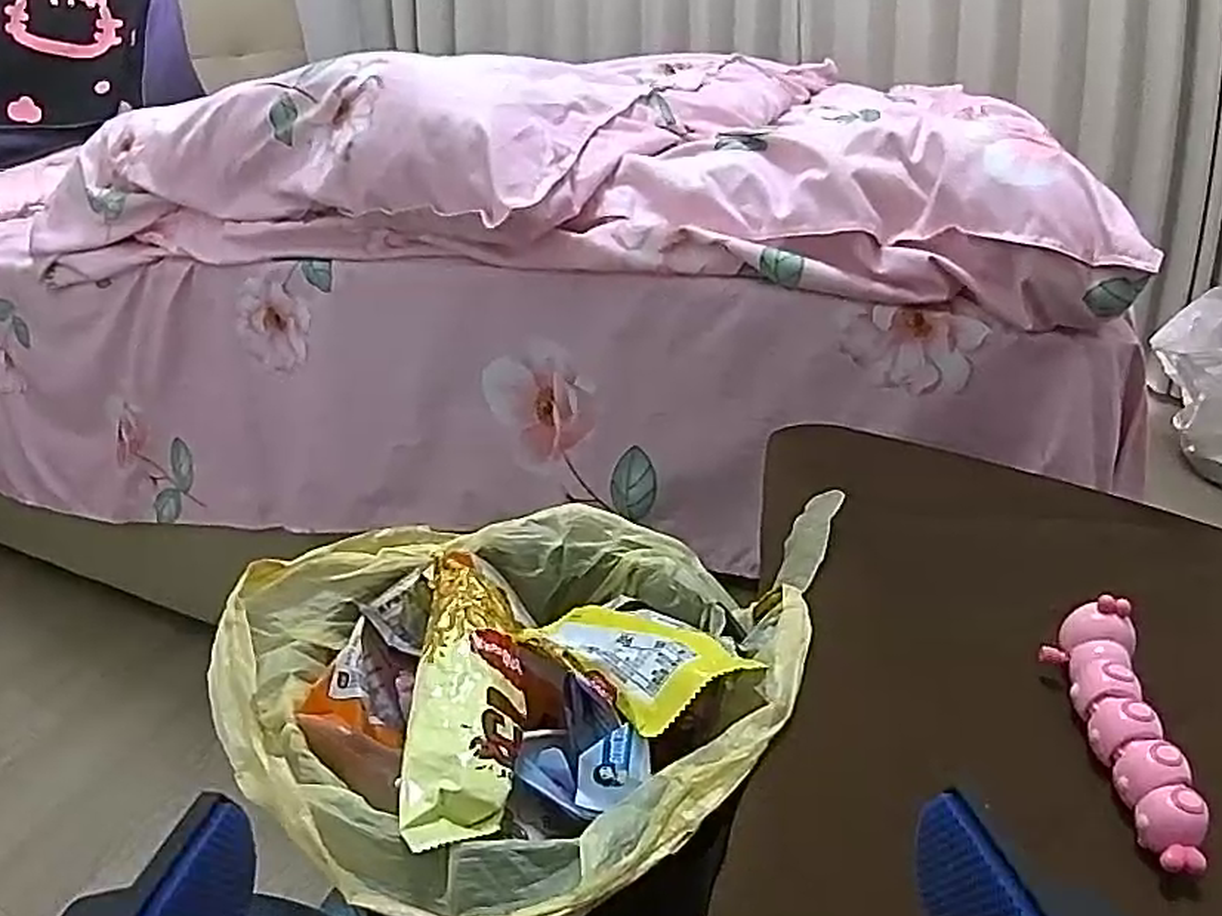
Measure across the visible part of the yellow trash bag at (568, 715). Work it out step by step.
Actual span ~ 22.6 cm
Edges: (217, 733), (793, 705)
Span in pixels = sqrt((793 - 217)**2 + (733 - 705)**2) = 577 px
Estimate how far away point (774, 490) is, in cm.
52.8
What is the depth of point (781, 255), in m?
0.64
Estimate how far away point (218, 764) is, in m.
1.05
